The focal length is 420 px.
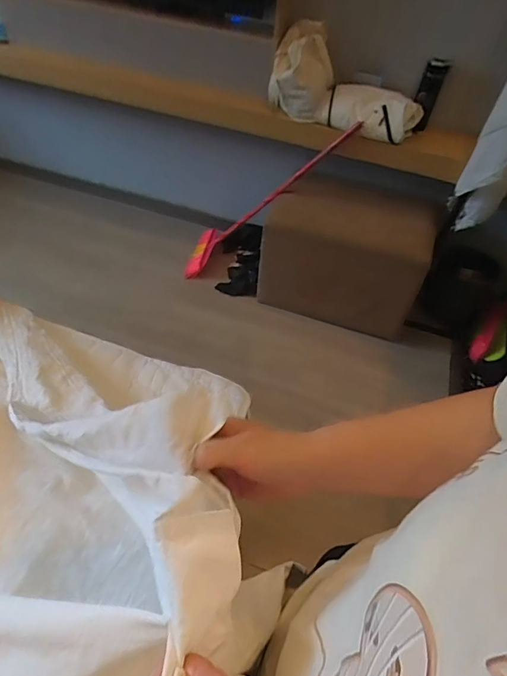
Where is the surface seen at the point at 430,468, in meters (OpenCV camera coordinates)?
(0.142, 0.105, 0.341)

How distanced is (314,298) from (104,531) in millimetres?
1297

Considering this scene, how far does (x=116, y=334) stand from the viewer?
1.83 m

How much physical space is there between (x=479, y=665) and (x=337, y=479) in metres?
0.20

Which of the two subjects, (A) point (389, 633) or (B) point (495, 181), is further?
(B) point (495, 181)

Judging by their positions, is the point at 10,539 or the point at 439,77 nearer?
the point at 10,539

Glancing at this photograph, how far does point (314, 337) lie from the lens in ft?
5.47

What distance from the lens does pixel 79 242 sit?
206.4 centimetres

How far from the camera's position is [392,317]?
73.09 inches

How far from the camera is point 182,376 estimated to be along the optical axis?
2.986 feet

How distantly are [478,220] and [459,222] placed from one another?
0.07 metres

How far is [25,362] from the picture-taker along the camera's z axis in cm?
81.8

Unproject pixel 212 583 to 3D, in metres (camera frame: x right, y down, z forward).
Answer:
(-0.024, 0.144, 0.249)

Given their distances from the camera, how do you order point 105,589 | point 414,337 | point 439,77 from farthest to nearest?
point 414,337 → point 439,77 → point 105,589

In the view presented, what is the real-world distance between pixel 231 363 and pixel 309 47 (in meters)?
1.18

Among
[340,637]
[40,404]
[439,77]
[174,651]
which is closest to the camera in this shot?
[340,637]

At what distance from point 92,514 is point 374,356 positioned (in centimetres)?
126.5

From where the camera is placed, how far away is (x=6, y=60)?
1628 mm

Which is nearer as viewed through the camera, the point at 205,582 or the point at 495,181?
the point at 205,582

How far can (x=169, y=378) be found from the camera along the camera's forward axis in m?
0.90

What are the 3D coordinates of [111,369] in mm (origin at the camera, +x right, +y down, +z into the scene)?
(-305, 67, 915)

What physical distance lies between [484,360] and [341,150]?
1.02m

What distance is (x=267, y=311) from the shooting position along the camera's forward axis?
185.0cm
